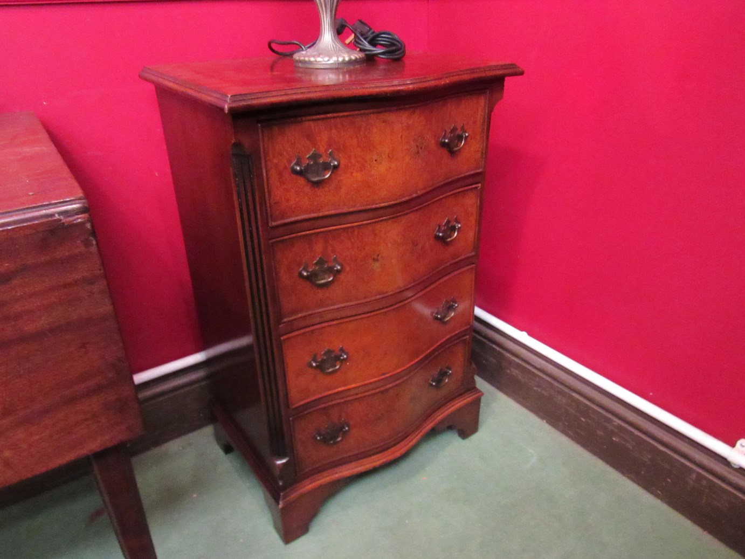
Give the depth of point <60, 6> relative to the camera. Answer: 4 feet.
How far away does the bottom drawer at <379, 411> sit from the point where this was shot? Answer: 5 feet.
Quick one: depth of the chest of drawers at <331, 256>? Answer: 4 feet.
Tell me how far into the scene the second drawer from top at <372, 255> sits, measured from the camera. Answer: 4 feet.
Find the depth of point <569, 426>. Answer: 5 feet.
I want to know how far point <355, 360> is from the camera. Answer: 4 feet.
